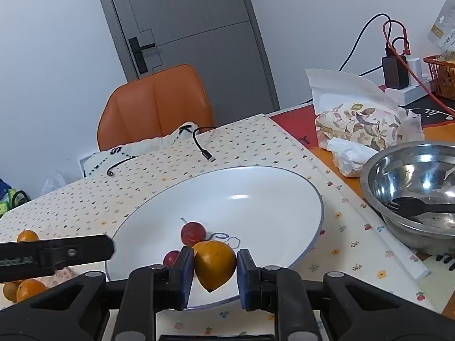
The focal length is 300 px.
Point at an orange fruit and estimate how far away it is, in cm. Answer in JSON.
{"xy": [28, 287], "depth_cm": 25.1}
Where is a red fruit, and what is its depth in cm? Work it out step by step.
Pixel: (192, 234)
Edge pixels: (181, 239), (203, 227)
Span in the image = √((203 − 181)² + (239 − 227)²) = 25 px
Actual span ≈ 2.5 cm
Distance from the camera = focal length × actual span ÷ span in the image = 300 × 2.5 ÷ 25 = 30.0 cm
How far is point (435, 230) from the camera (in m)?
0.16
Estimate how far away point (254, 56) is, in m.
1.75
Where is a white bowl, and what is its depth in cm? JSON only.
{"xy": [267, 211], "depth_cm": 29.8}
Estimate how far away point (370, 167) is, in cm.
24.4
